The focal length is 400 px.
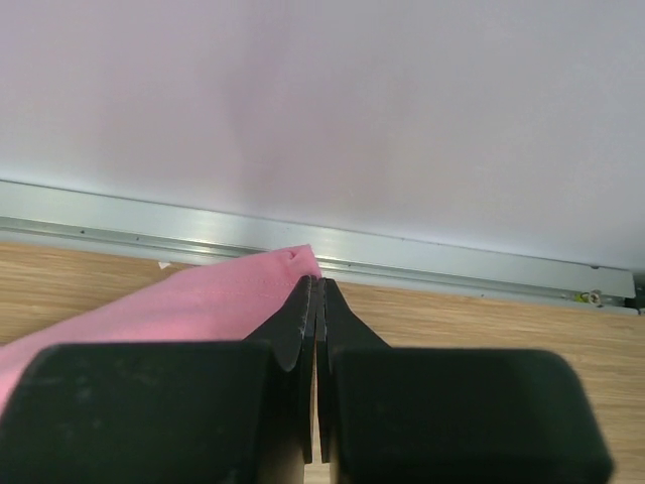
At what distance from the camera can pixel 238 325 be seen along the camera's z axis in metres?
0.22

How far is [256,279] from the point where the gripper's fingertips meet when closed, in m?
0.09

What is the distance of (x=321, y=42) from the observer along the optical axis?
5.40 inches

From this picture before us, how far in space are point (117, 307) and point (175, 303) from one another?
0.03 meters

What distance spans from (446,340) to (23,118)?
0.835 ft

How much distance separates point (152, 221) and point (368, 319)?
0.14 m

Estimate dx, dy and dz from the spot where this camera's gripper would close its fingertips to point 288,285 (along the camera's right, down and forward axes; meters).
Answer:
(-0.017, 0.007, 0.073)

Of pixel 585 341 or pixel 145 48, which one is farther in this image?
pixel 585 341

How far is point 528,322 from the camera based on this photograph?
0.26m

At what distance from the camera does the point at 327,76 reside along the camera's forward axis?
150mm

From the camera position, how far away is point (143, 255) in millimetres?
225

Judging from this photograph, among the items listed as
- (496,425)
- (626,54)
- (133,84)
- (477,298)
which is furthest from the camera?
(477,298)

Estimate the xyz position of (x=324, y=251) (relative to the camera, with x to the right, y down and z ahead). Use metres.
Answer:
(0.000, 0.007, 0.262)

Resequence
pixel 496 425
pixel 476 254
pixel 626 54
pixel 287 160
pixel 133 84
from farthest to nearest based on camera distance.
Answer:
pixel 476 254 → pixel 287 160 → pixel 133 84 → pixel 626 54 → pixel 496 425

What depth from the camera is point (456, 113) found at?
0.540 feet

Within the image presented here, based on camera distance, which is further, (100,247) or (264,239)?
(264,239)

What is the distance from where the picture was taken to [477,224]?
256 millimetres

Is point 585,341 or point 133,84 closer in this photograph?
point 133,84

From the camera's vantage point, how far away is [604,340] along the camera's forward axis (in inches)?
10.63

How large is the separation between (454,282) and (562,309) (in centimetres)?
7.6

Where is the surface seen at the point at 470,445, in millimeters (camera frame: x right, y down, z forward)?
(11, 15, 29)

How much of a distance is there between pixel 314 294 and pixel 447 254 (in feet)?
0.60

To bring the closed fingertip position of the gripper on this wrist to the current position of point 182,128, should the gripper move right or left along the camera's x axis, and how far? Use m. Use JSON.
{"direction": "left", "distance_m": 0.063}

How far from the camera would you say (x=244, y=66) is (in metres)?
0.15

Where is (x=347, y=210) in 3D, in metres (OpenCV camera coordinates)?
(0.014, -0.019, 0.246)

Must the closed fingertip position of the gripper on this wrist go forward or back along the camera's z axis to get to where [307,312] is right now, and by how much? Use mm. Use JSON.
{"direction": "back", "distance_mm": 42}

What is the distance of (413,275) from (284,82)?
165 mm
